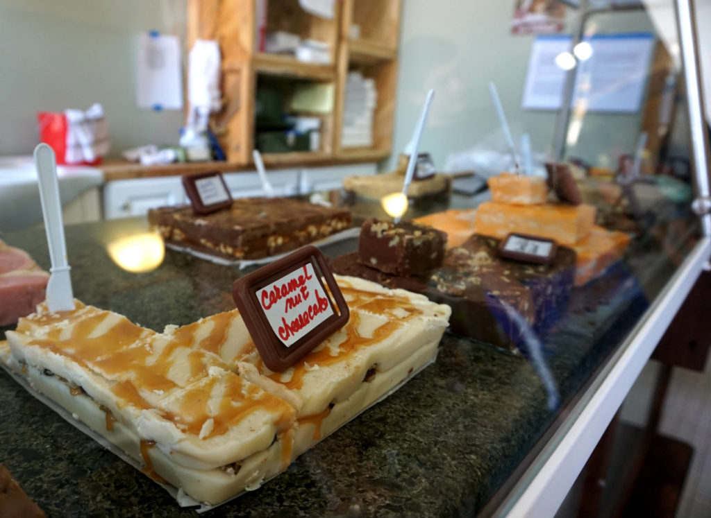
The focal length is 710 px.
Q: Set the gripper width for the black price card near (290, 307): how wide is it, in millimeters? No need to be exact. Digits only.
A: 88
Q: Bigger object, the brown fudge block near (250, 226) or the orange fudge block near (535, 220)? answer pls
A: brown fudge block
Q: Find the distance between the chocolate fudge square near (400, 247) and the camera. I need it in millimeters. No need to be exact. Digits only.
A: 753
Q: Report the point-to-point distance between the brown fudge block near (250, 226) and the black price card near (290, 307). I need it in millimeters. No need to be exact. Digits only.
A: 349
